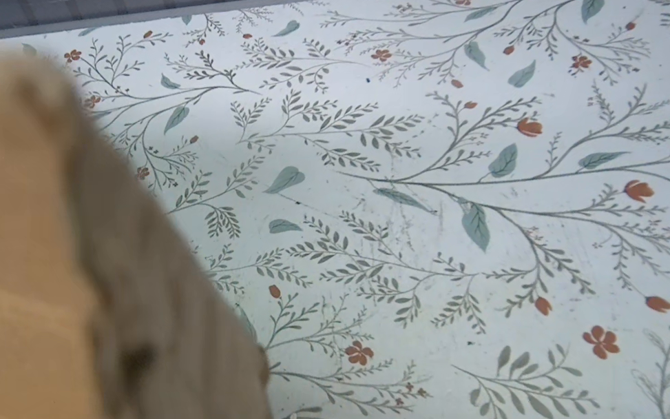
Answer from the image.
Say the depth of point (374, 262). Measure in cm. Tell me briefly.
Seen from the camera, point (374, 262) lies at a depth of 31.3 cm.
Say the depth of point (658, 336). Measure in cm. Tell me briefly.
Seen from the camera, point (658, 336) lies at a depth of 29.2 cm.
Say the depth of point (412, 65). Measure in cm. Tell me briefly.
Seen from the camera, point (412, 65) lies at a depth of 41.8 cm.
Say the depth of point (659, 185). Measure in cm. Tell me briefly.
Seen from the camera, point (659, 185) lies at a depth of 34.9 cm.
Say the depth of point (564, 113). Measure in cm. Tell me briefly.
Seen from the camera, point (564, 113) lies at a depth of 38.5 cm.
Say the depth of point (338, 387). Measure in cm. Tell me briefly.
Seen from the camera, point (338, 387) lies at a depth of 26.6 cm.
